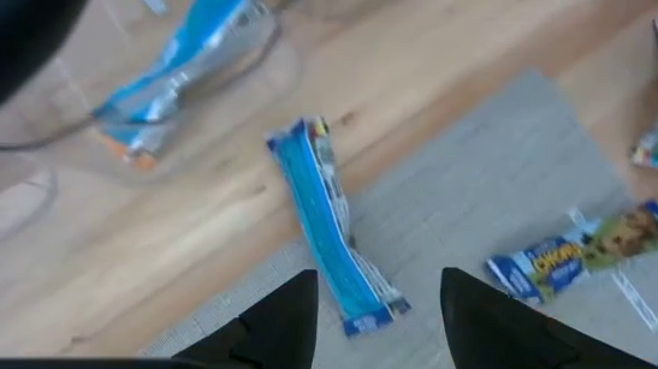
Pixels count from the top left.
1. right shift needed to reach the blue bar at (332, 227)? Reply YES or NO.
NO
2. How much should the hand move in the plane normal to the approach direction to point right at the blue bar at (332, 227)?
1.9 centimetres left; 2.5 centimetres down
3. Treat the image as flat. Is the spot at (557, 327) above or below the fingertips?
below
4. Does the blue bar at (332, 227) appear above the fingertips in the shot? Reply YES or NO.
YES
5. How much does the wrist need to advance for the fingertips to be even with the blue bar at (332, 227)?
11.4 centimetres
